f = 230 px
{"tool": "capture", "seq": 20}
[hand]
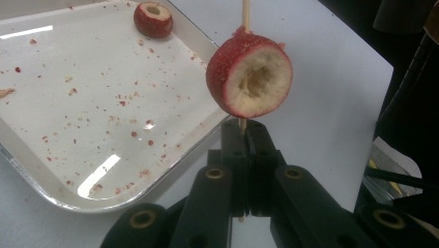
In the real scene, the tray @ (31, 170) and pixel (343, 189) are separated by 0.21 m, point to point.
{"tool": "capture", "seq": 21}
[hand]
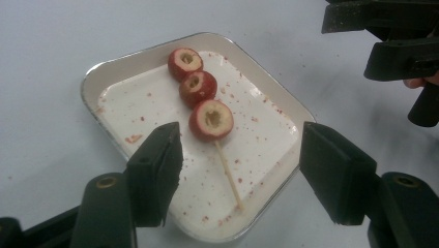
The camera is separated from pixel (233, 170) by 0.17 m.
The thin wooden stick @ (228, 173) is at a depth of 0.16 m.
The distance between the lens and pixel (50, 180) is 0.13 m.
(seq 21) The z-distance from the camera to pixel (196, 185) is 0.15 m.
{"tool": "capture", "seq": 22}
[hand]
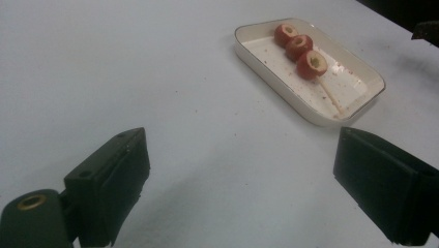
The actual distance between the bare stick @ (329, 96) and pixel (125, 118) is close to 0.20 m.
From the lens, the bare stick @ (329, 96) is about 0.24 m away.
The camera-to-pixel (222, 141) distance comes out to 0.17 m.
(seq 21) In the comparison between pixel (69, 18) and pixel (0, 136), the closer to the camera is pixel (0, 136).
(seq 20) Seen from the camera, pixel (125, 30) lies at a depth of 0.18 m.
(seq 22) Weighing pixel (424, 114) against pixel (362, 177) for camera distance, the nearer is pixel (362, 177).
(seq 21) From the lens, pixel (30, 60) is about 0.17 m away.
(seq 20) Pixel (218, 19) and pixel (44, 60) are 0.17 m apart.
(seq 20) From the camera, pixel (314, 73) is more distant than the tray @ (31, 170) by 0.17 m.
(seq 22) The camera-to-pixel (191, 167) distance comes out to 0.15 m.
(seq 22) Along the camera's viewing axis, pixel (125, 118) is 0.16 m out.
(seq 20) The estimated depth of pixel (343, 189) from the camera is 0.19 m.
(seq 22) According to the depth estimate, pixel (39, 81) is 0.16 m from the camera.
